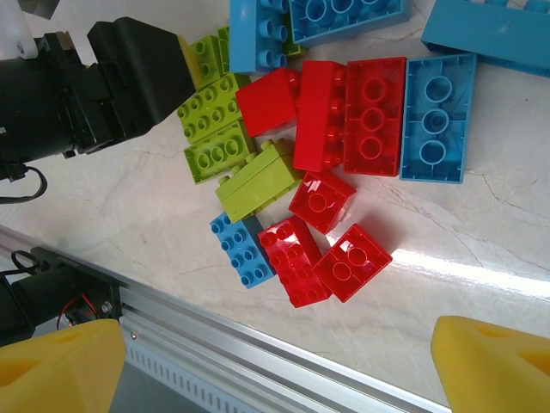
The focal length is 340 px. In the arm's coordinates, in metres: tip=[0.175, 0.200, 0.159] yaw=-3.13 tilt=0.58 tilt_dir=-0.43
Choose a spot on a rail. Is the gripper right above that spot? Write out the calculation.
Rail: at (259, 345)
Going straight down, the gripper lands at: (393, 215)
Offset right in the picture ≈ -0.112 m
Offset up in the picture ≈ -0.138 m
Picture right, in the arm's axes = (cos(yaw), sin(yaw)) = (cos(-3.13), sin(-3.13)) = (-1.000, -0.012)
Picture up, in the arm's axes = (-sin(yaw), cos(yaw)) = (0.012, -1.000)
Move = offset right · picture right + offset up · picture up = -0.112 · (-1.000, -0.012) + (-0.138) · (0.012, -1.000) = (0.110, 0.139) m
Target = tip + move = (0.175, 0.200) + (0.110, 0.139) = (0.285, 0.339) m
Distance to move = √(0.110² + 0.139²) = 0.177 m
Lined up (within 0.02 m)? 0.177 ≥ 0.02, so no
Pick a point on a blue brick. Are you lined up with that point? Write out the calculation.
Blue brick: at (242, 249)
Going straight down, the gripper lands at: (393, 215)
Offset right in the picture ≈ -0.109 m
Offset up in the picture ≈ -0.037 m
Picture right, in the arm's axes = (cos(yaw), sin(yaw)) = (cos(-3.13), sin(-3.13)) = (-1.000, -0.012)
Picture up, in the arm's axes = (-sin(yaw), cos(yaw)) = (0.012, -1.000)
Move = offset right · picture right + offset up · picture up = -0.109 · (-1.000, -0.012) + (-0.037) · (0.012, -1.000) = (0.109, 0.038) m
Target = tip + move = (0.175, 0.200) + (0.109, 0.038) = (0.284, 0.238) m
Distance to move = √(0.109² + 0.038²) = 0.115 m
Lined up (within 0.02 m)? 0.115 ≥ 0.02, so no
